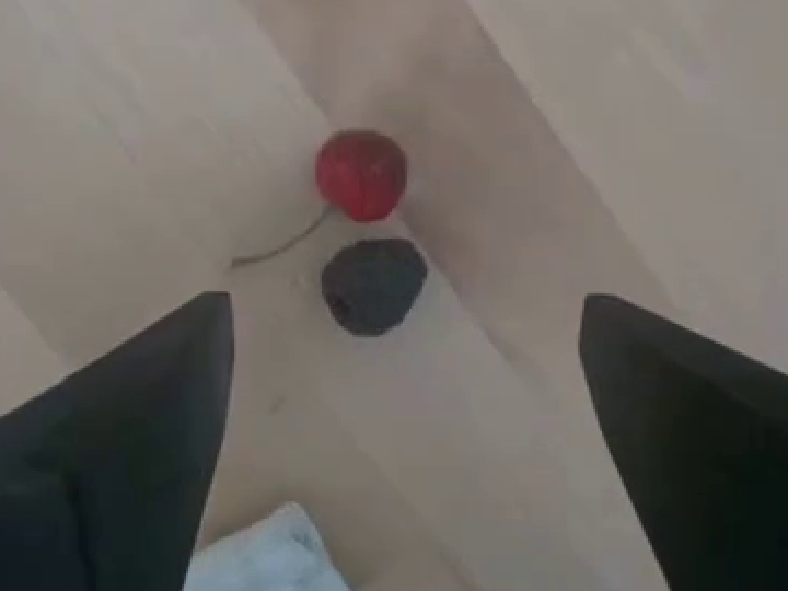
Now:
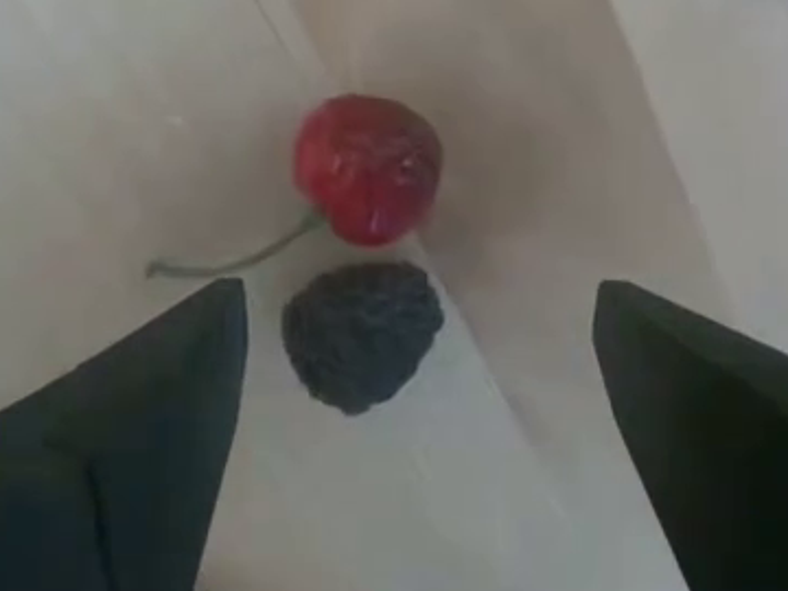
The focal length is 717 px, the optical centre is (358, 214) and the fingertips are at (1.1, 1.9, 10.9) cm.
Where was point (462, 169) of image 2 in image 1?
[428, 174]
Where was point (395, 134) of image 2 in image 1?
[375, 150]
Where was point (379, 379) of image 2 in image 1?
[386, 316]
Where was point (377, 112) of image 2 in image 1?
[362, 138]
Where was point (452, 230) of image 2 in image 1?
[426, 216]
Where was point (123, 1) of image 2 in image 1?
[197, 90]
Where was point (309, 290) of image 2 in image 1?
[335, 258]
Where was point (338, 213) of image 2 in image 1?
[344, 202]
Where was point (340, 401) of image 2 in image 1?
[360, 332]
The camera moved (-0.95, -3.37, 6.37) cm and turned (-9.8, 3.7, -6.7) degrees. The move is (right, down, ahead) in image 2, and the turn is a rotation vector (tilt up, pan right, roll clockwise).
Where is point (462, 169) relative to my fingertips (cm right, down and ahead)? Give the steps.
Same point in image 1: (428, 174)
Lens distortion: small
Corrected for the turn = (428, 174) rotated by (9.8, -3.7, 6.7) degrees = (394, 55)
Parallax in y = 55 − 169 = -114 px
Pixels from centre = 55 − 214 = -159 px
Depth = (focal length × move down − pixels from centre × move ahead) / parallax = (717 × (-3.37) − (-159) × 6.37) / (-114) = (-2416.29 − (-1012.83)) / (-114) = -1403.46 / (-114) = 12.3 cm
Right of the camera = (x − centre x) × depth / focal length = (462 − 358) × 12.3 / 717 = 1.8 cm
Down from the camera = (y − centre y) × depth / focal length = (169 − 214) × 12.3 / 717 = -0.8 cm
Offset = (right, down, depth) − fingertips = (1.8, -0.8, 12.3) − (1.1, 1.9, 10.9) = (0.7, -2.7, 1.4) cm
Would the fingertips close on that exact spot? no
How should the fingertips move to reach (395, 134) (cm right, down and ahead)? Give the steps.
Same point in image 1: (375, 150)
Lens distortion: small
Corrected for the turn = (375, 150) rotated by (9.8, -3.7, 6.7) degrees = (343, 23)
Parallax in y = 23 − 134 = -111 px
Pixels from centre = 23 − 214 = -191 px
Depth = (focal length × move down − pixels from centre × move ahead) / parallax = (717 × (-3.37) − (-191) × 6.37) / (-111) = (-2416.29 − (-1216.67)) / (-111) = -1199.62 / (-111) = 10.8 cm
Right of the camera = (x − centre x) × depth / focal length = (395 − 358) × 10.8 / 717 = 0.6 cm
Down from the camera = (y − centre y) × depth / focal length = (134 − 214) × 10.8 / 717 = -1.2 cm
Offset = (right, down, depth) − fingertips = (0.6, -1.2, 10.8) − (1.1, 1.9, 10.9) = (-0.5, -3.1, -0.1) cm
Would the fingertips close on that exact spot? no
